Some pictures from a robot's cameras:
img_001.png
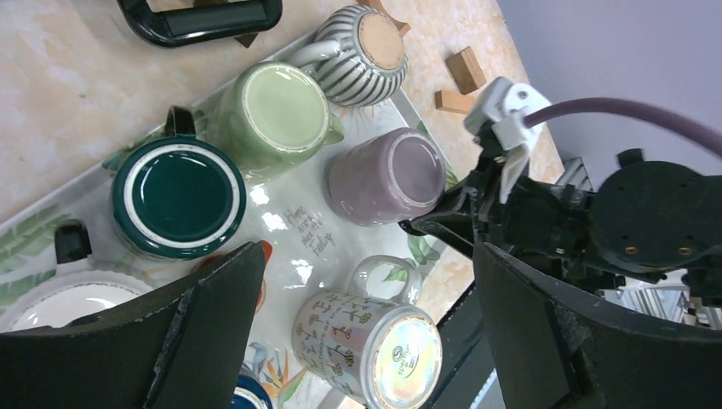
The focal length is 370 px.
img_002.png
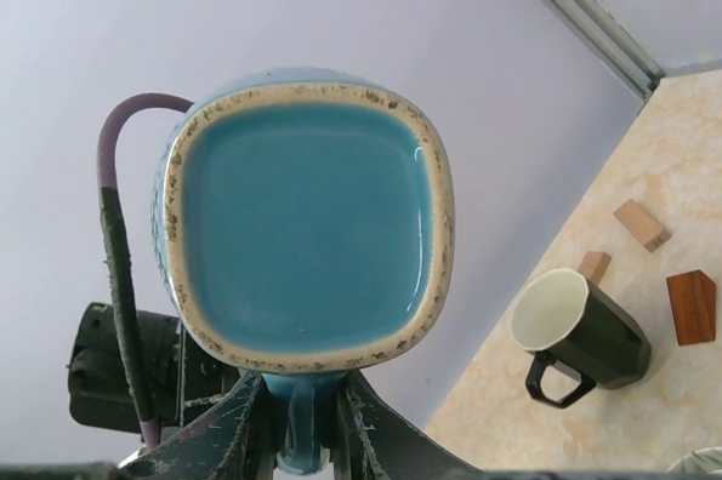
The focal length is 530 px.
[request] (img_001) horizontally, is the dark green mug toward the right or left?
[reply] Left.
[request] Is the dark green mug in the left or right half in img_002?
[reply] Right.
